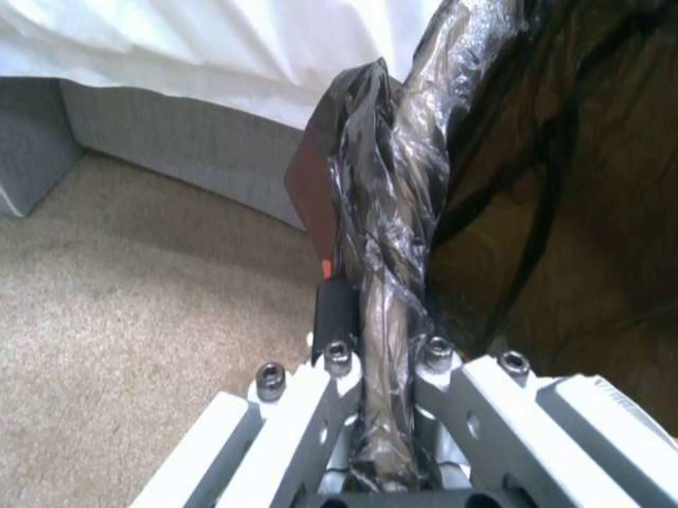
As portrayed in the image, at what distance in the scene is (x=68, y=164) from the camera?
60.6 centimetres

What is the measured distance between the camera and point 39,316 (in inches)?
18.85

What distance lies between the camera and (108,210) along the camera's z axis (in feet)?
1.900

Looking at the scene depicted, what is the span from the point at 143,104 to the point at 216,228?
185 mm

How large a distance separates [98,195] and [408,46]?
0.562 meters

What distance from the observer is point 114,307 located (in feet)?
1.652

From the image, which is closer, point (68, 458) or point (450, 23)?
point (450, 23)

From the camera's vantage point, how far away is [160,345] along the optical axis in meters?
0.490

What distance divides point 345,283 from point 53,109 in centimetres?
66.8

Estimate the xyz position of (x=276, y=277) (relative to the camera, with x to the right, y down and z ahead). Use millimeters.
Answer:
(-103, 26, 583)

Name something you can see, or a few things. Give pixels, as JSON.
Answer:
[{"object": "dark bag liner", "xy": [395, 212]}]

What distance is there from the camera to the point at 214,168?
0.592 metres

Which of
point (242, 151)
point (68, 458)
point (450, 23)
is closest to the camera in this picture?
point (450, 23)

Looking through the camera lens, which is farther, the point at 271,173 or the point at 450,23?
the point at 271,173

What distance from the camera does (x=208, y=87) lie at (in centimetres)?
38.0

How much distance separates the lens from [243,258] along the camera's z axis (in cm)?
58.7

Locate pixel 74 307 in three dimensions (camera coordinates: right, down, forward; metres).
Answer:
(-0.380, 0.056, 0.492)

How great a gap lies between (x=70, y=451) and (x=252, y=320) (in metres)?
0.249
